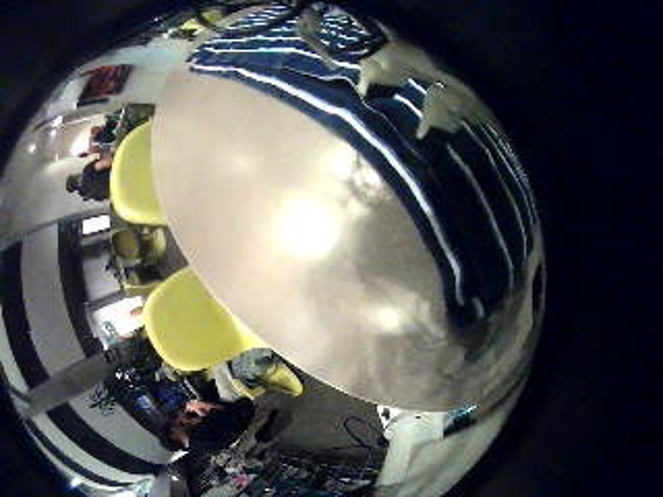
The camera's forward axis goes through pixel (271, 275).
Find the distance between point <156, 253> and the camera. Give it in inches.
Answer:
Depth: 84.4 in.
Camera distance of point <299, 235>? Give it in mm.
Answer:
Depth: 104 mm.
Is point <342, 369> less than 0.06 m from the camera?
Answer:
No
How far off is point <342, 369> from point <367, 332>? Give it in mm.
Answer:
Close to 47 mm.
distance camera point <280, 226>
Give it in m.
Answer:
Close to 0.110 m.
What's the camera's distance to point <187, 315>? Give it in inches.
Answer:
Approximately 25.0 in.
